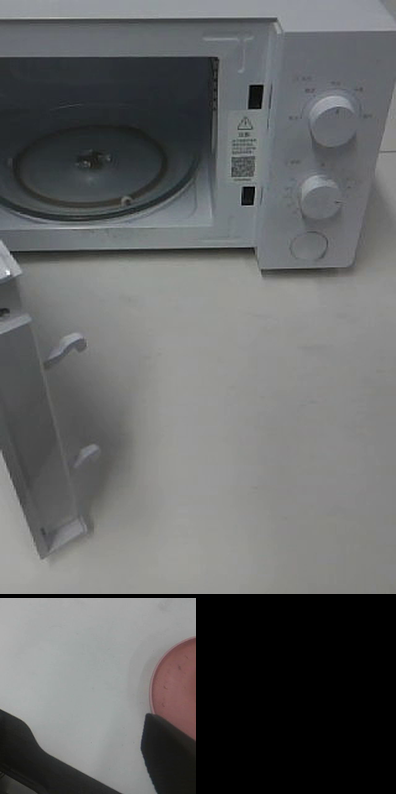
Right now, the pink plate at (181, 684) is 29.9 cm from the gripper tips.
